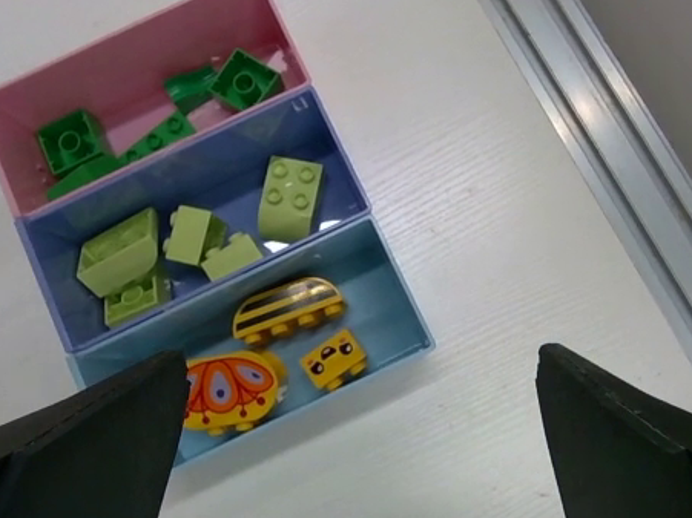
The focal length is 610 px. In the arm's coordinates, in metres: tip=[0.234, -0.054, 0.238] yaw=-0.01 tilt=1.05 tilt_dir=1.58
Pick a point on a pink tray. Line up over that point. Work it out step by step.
Pink tray: at (114, 77)
Where the gripper would land: (390, 376)
Gap right in the picture: about -0.157 m
Gap up in the picture: about 0.171 m
Picture right, in the arm's axes = (cos(yaw), sin(yaw)) = (cos(-0.01), sin(-0.01)) = (1.000, -0.010)
Picture up, in the arm's axes = (-sin(yaw), cos(yaw)) = (0.010, 1.000)
Move = gap right * picture right + gap up * picture up = -0.157 * (1.000, -0.010) + 0.171 * (0.010, 1.000) = (-0.155, 0.173) m
Goal = tip + move = (0.234, -0.054) + (-0.155, 0.173) = (0.079, 0.119) m
Length of the move = sqrt((-0.155)^2 + 0.173^2) = 0.232 m
Lined up already (within 0.02 m)? 0.232 >= 0.02, so no
